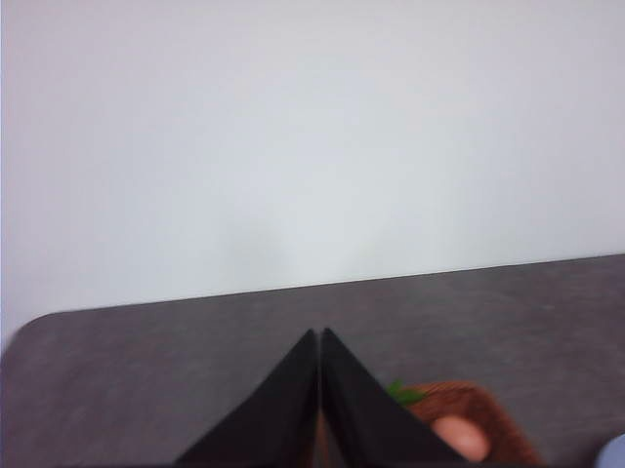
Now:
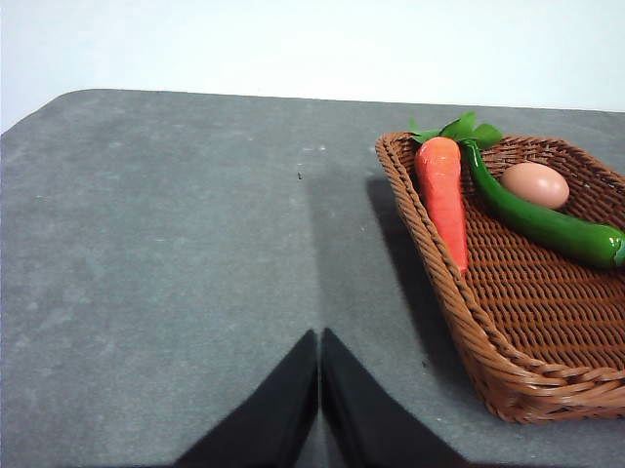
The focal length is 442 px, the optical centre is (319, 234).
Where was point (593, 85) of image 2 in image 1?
[503, 246]
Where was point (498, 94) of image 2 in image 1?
[423, 264]
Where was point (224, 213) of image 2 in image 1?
out of view
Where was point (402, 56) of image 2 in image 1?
[334, 249]
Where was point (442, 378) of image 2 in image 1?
out of view
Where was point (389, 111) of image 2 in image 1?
[329, 300]
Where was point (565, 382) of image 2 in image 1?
out of view
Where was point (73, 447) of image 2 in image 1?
out of view
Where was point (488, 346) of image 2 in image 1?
out of view
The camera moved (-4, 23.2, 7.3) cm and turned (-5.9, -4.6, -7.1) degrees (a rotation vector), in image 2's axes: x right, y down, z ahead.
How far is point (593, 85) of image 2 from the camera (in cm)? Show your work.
In image 1: (503, 246)
Lens distortion: small
Corrected for the turn = (503, 246) rotated by (5.9, 4.6, 7.1) degrees = (546, 226)
Parallax in y = 226 - 85 = 141 px
Pixels from centre = 226 - 234 = -8 px
Depth = (focal length × move down - pixels from centre × move ahead) / parallax = (442 × 23.2 - (-8) × 7.3) / 141 = (10254.4 - (-58.4)) / 141 = 10312.8 / 141 = 73.1 cm
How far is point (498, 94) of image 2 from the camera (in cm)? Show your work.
In image 1: (423, 264)
Lens distortion: small
Corrected for the turn = (423, 264) rotated by (5.9, 4.6, 7.1) degrees = (459, 234)
Parallax in y = 234 - 94 = 140 px
Pixels from centre = 234 - 234 = 0 px
Depth = (focal length × move down - pixels from centre × move ahead) / parallax = (442 × 23.2 - 0 × 7.3) / 140 = (10254.4 - 0) / 140 = 10254.4 / 140 = 73.2 cm
